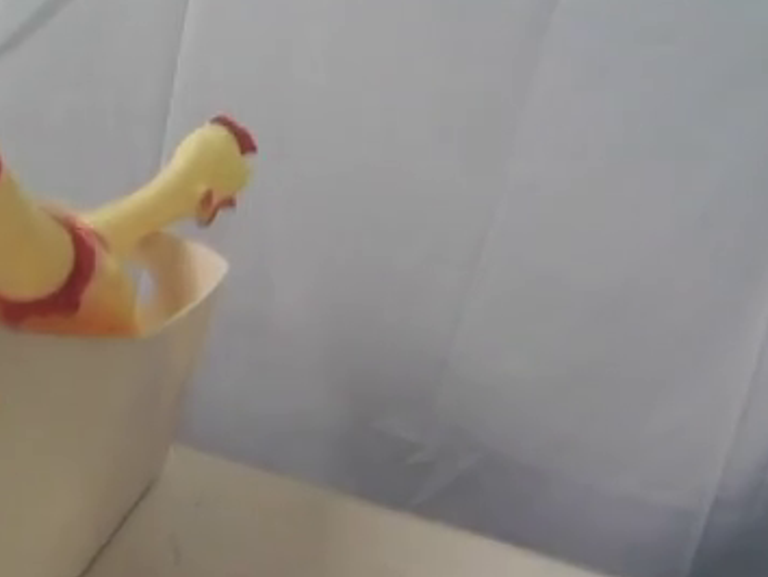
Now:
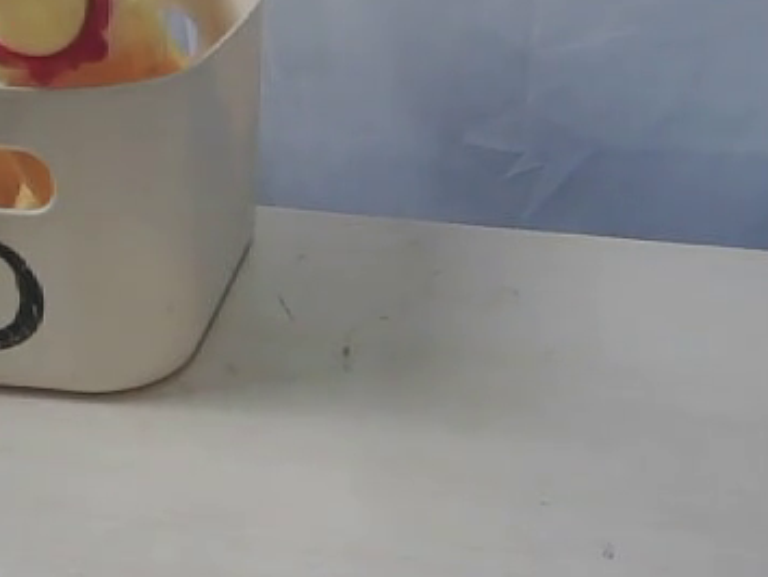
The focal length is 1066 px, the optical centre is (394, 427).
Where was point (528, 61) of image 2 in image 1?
[444, 370]
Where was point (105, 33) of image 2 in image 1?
[81, 295]
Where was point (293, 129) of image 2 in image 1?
[219, 378]
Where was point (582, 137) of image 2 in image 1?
[480, 445]
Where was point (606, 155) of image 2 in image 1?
[499, 465]
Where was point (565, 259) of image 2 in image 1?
[446, 557]
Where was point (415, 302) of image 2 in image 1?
[300, 571]
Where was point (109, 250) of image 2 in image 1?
[25, 475]
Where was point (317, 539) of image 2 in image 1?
out of view
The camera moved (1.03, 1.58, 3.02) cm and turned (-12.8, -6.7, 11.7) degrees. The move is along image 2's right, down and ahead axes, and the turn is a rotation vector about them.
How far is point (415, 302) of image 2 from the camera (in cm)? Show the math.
Same point in image 1: (300, 571)
Lens distortion: small
Without the rotation = (300, 571) rotated by (12.8, 6.7, -11.7) degrees = (431, 336)
Disparity in y = 336 - 302 = 34 px
Pixels from centre = 336 - 427 = -91 px
Depth = (focal length * move down - pixels from centre * move ahead) / disparity = (1066 * 1.58 - (-91) * 3.02) / 34 = (1684.28 - (-274.82)) / 34 = 1959.1 / 34 = 57.6 cm
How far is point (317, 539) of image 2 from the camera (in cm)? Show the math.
Same point in image 1: out of view, so can't triangulate
Depth ~ 41.8 cm
